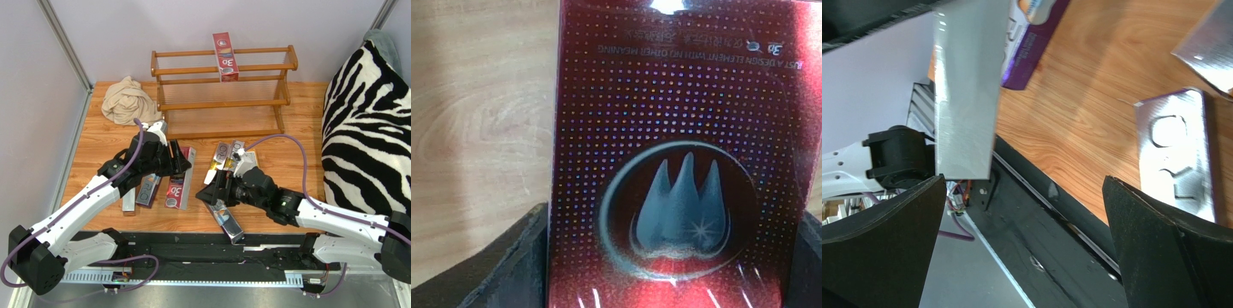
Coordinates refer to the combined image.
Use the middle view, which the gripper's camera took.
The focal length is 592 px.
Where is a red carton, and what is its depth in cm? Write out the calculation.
Pixel: (694, 113)
Edge pixels: (549, 211), (799, 225)
Size in pixels = sqrt((799 - 549)**2 + (225 - 211)**2) = 250 px
Real size ~ 5.2 cm
Depth = focal length * real size / size in pixels = 592 * 5.2 / 250 = 12.3 cm
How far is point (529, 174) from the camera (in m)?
0.300
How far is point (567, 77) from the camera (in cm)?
10.6
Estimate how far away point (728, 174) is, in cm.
11.8
